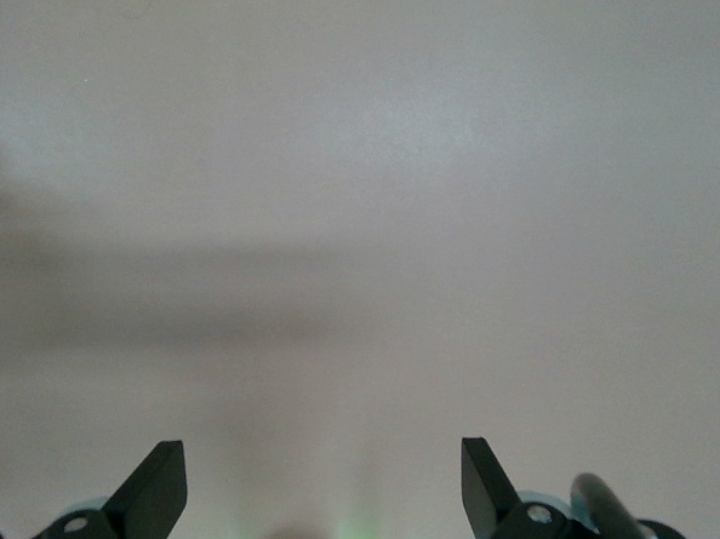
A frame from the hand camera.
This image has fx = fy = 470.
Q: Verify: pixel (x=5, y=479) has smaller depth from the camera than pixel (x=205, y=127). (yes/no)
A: no
